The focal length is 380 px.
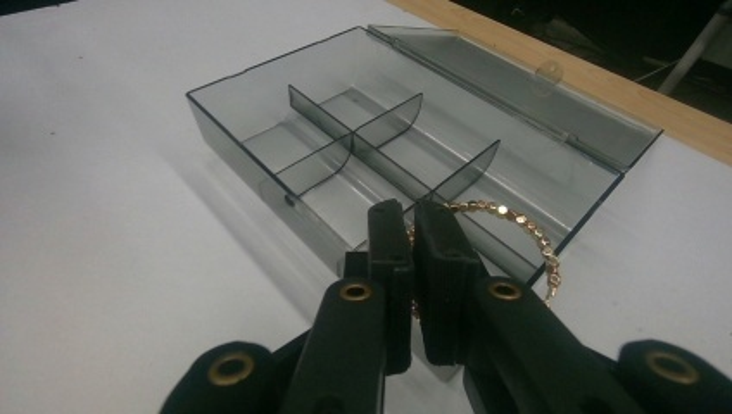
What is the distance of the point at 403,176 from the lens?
0.199 metres

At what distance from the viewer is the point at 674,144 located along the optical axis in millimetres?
261

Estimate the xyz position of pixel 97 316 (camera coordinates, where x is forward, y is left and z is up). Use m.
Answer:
(0.162, 0.117, -0.048)

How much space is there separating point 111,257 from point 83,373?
55 millimetres

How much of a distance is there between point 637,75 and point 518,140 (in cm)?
169.7

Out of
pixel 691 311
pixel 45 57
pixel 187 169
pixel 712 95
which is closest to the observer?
pixel 691 311

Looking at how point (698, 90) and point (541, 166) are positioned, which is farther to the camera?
point (698, 90)

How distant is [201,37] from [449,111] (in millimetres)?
232

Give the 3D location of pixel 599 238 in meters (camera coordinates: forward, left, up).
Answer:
(0.206, -0.130, -0.018)

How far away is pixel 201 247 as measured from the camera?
188 mm

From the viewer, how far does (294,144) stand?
23.9cm

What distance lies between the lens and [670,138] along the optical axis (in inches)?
10.42

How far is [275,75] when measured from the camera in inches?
8.84

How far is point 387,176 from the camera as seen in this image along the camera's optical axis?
212 mm

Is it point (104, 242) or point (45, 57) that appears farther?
point (45, 57)

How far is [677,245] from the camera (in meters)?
0.206

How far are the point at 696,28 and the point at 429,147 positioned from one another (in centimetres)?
162.0
